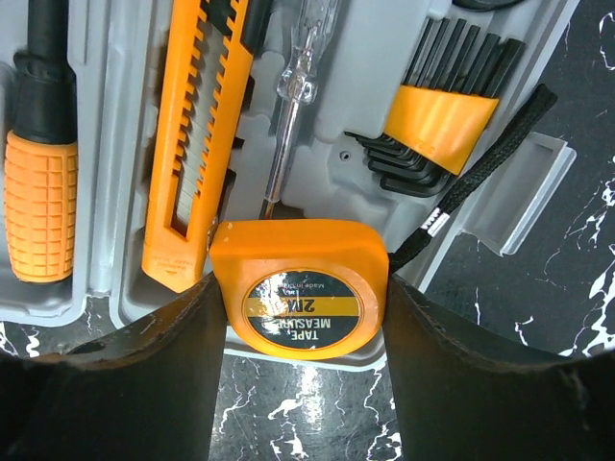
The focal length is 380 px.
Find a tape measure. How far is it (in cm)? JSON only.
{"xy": [302, 280], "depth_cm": 12.8}
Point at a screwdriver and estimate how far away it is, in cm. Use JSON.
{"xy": [41, 141], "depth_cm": 11.5}
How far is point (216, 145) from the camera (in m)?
0.120
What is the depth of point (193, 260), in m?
0.137
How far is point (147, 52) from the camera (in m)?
0.108
